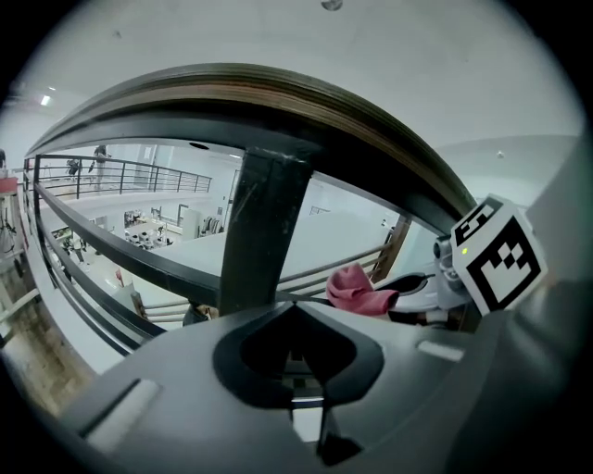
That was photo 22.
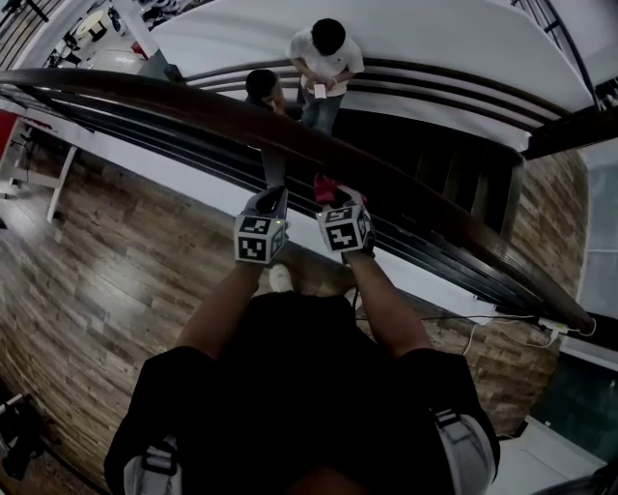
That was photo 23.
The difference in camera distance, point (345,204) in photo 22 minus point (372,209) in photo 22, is 1.21 m.
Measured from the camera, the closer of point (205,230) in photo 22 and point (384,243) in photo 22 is point (384,243) in photo 22.
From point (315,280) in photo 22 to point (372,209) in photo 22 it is 1.91 m.
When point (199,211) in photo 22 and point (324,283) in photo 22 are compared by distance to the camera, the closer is point (324,283) in photo 22.
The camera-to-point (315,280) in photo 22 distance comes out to 1.69 m.
